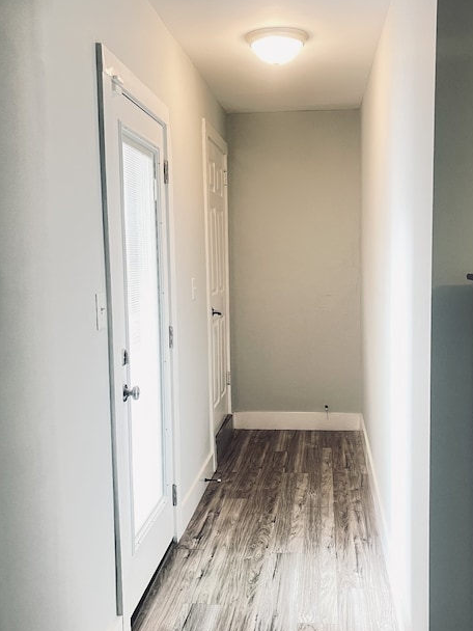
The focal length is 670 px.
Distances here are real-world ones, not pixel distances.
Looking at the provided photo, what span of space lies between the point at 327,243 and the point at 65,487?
359cm

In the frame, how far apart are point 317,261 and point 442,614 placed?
11.8ft

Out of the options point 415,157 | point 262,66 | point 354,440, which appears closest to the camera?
point 415,157

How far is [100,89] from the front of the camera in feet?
7.11

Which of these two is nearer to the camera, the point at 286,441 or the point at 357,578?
the point at 357,578

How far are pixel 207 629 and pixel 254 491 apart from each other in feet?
4.74

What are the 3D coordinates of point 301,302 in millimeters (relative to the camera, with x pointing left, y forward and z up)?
(-503, 5187, 100)

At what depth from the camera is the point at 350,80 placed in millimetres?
4132

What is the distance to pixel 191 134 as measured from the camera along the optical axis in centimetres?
374

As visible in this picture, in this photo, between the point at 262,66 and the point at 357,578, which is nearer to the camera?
the point at 357,578

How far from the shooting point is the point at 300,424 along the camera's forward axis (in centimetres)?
526

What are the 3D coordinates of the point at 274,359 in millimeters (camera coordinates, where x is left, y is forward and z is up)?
(-297, 5248, -345)

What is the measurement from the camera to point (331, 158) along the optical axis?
505 cm

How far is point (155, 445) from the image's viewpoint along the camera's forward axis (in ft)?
9.62

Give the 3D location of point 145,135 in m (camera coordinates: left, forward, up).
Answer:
(0.36, 2.70, 0.72)

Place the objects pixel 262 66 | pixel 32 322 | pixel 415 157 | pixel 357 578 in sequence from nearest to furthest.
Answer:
pixel 32 322, pixel 415 157, pixel 357 578, pixel 262 66

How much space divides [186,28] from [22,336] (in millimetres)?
2052

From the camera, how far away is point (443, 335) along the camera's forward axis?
5.70 ft

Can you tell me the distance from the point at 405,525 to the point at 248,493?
1614 mm

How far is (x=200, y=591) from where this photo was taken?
109 inches

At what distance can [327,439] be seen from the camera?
4956 millimetres

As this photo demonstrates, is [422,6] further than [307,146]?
No

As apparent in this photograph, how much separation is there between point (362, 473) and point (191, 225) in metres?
1.86
